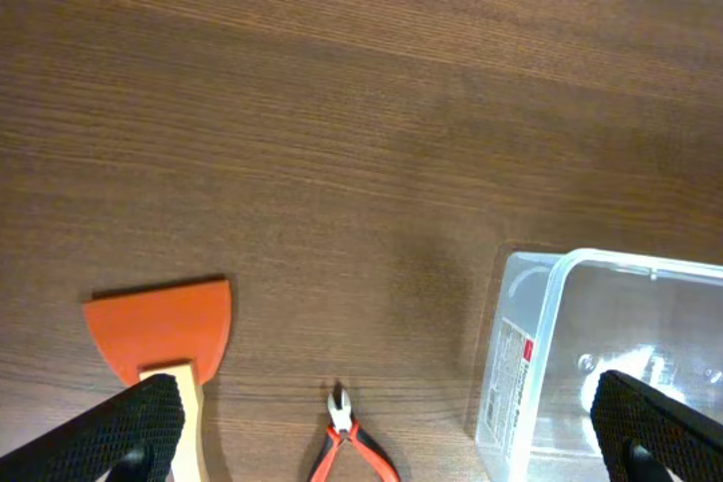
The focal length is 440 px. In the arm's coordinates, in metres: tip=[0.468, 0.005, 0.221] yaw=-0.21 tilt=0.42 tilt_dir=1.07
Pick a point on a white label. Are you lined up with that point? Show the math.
White label: at (510, 370)
Going straight down, the gripper lands at: (350, 271)
Gap right in the picture ≈ 0.101 m
Gap up in the picture ≈ -0.057 m
Picture right, in the arm's axes = (cos(yaw), sin(yaw)) = (cos(-0.21), sin(-0.21)) = (0.978, -0.208)
Picture up, in the arm's axes = (-sin(yaw), cos(yaw)) = (0.208, 0.978)
Move = gap right * picture right + gap up * picture up = 0.101 * (0.978, -0.208) + (-0.057) * (0.208, 0.978) = (0.087, -0.077) m
New position = tip + move = (0.468, 0.005) + (0.087, -0.077) = (0.555, -0.072) m
Length of the move = sqrt(0.087^2 + (-0.077)^2) = 0.116 m
Lined up (within 0.02 m)? 0.116 >= 0.02, so no
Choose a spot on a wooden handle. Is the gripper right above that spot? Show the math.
Wooden handle: at (189, 461)
Going straight down, the gripper lands at: (350, 271)
Gap right in the picture ≈ -0.113 m
Gap up in the picture ≈ -0.133 m
Picture right, in the arm's axes = (cos(yaw), sin(yaw)) = (cos(-0.21), sin(-0.21)) = (0.978, -0.208)
Picture up, in the arm's axes = (-sin(yaw), cos(yaw)) = (0.208, 0.978)
Move = gap right * picture right + gap up * picture up = -0.113 * (0.978, -0.208) + (-0.133) * (0.208, 0.978) = (-0.138, -0.107) m
New position = tip + move = (0.468, 0.005) + (-0.138, -0.107) = (0.330, -0.102) m
Length of the move = sqrt((-0.138)^2 + (-0.107)^2) = 0.175 m
Lined up (within 0.02 m)? 0.175 >= 0.02, so no
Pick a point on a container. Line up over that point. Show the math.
Container: at (703, 328)
Going straight down, the gripper lands at: (350, 271)
Gap right in the picture ≈ 0.300 m
Gap up in the picture ≈ -0.051 m
Picture right, in the arm's axes = (cos(yaw), sin(yaw)) = (cos(-0.21), sin(-0.21)) = (0.978, -0.208)
Picture up, in the arm's axes = (-sin(yaw), cos(yaw)) = (0.208, 0.978)
Move = gap right * picture right + gap up * picture up = 0.300 * (0.978, -0.208) + (-0.051) * (0.208, 0.978) = (0.283, -0.112) m
New position = tip + move = (0.468, 0.005) + (0.283, -0.112) = (0.751, -0.107) m
Length of the move = sqrt(0.283^2 + (-0.112)^2) = 0.304 m
Lined up already (within 0.02 m)? 0.304 >= 0.02, so no
